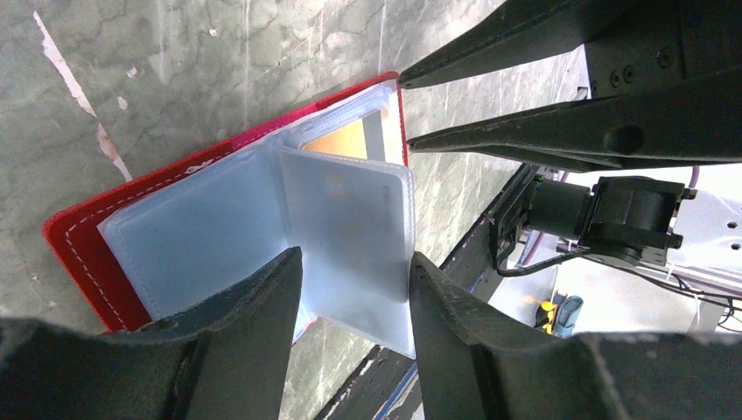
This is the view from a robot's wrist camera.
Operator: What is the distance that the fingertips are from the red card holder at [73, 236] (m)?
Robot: approximately 0.089m
